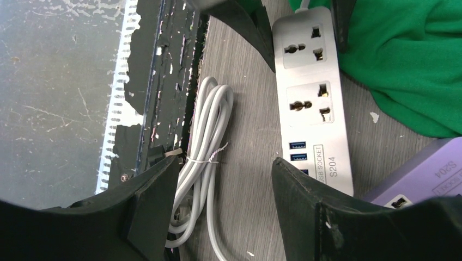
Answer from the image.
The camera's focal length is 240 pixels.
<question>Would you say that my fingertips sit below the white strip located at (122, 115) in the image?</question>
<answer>yes</answer>
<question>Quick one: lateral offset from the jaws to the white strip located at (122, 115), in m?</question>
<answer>0.142 m to the left</answer>
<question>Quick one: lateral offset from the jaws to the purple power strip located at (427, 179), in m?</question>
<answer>0.153 m to the right</answer>
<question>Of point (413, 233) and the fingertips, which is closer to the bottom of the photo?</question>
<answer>point (413, 233)</answer>
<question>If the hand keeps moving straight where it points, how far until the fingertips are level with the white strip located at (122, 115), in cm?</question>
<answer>14.5 cm</answer>
